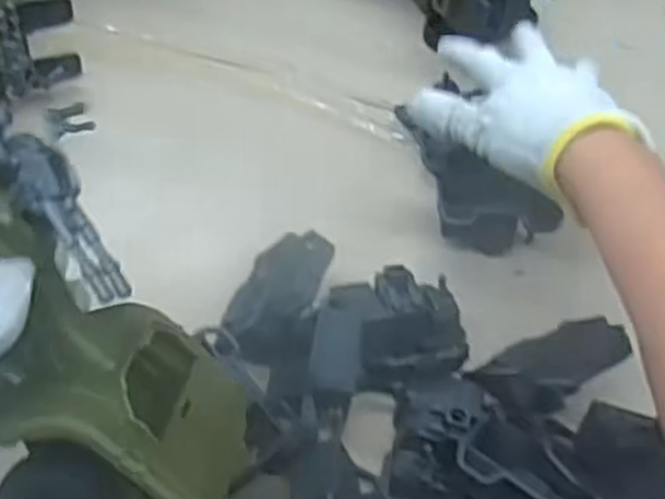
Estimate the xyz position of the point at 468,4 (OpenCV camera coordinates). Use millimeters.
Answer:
(95, -171, 603)

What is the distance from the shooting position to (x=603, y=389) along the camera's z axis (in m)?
0.434

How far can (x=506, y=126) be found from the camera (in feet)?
1.526

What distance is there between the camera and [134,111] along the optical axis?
0.580m

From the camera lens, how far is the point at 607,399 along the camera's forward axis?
1.415 feet

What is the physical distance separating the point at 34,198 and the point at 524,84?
0.980 feet

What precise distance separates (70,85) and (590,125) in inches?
13.59

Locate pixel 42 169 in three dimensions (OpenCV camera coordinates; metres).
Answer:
(-0.095, -0.026, 0.280)

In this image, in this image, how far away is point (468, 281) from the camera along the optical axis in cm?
50.9

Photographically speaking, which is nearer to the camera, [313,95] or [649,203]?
[649,203]

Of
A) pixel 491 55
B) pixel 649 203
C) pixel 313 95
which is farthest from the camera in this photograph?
pixel 313 95

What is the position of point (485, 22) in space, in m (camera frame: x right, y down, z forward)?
(0.105, -0.157, 0.599)

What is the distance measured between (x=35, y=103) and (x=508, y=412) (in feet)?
1.181

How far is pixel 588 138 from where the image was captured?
0.418 meters

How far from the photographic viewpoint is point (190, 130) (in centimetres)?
58.0

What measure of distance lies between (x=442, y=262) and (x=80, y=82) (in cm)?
27.7

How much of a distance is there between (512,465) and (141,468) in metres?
0.170

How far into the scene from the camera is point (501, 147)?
46.8 cm

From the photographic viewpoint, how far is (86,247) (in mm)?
285

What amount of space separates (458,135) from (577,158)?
3.80 inches

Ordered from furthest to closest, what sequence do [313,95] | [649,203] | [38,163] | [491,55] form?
[313,95]
[491,55]
[649,203]
[38,163]

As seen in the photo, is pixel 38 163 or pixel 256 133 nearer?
pixel 38 163
